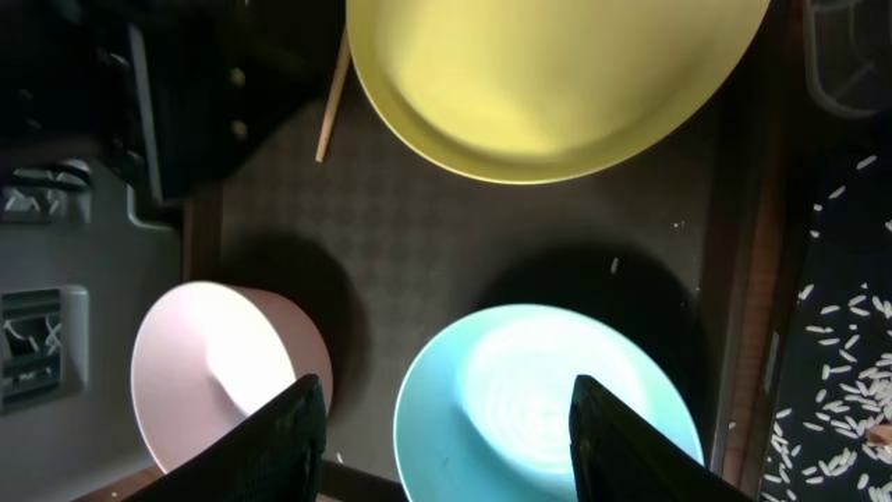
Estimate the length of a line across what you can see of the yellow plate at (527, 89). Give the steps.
Real size ~ 15.4 cm
Opposite edges: (367, 92), (712, 92)
Size in pixels = 712 - 367 = 345 px
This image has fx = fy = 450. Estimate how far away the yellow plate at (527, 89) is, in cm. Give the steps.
Depth = focal length * real size / size in pixels = 450 * 15.4 / 345 = 20.1 cm
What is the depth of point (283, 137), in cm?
26.9
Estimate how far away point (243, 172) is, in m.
0.280
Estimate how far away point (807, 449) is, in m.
0.182
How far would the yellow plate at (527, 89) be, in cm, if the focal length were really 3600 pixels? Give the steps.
Depth = focal length * real size / size in pixels = 3600 * 15.4 / 345 = 160.7 cm
